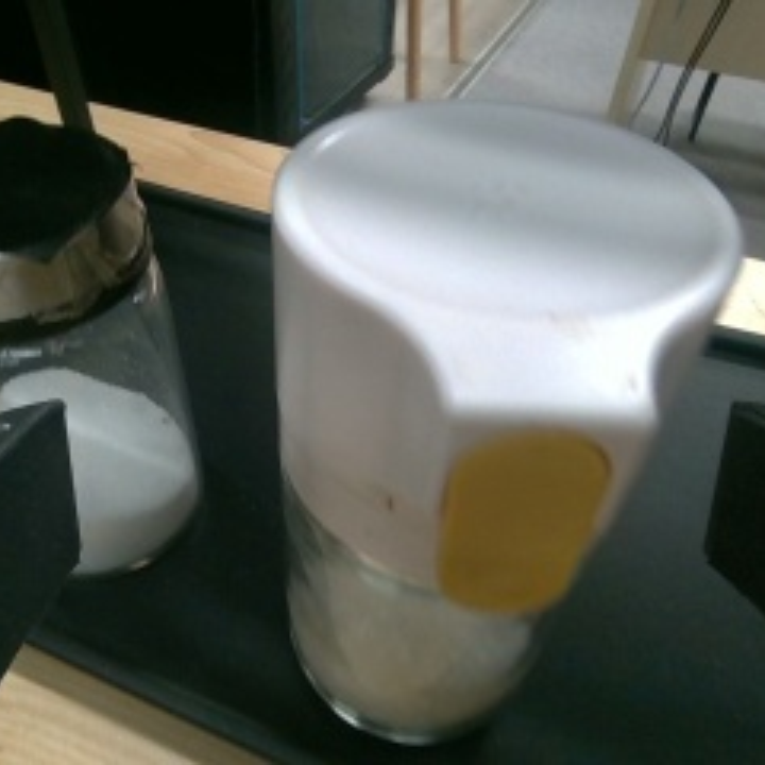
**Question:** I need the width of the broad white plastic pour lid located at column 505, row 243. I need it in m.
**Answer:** around 0.048 m

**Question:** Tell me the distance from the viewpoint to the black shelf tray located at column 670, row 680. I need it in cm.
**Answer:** around 17.3 cm

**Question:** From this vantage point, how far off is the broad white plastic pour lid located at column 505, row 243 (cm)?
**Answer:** around 8.2 cm

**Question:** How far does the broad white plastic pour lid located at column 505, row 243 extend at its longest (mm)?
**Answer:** around 73 mm

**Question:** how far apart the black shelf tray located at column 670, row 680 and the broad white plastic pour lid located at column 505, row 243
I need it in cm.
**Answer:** around 14.4 cm

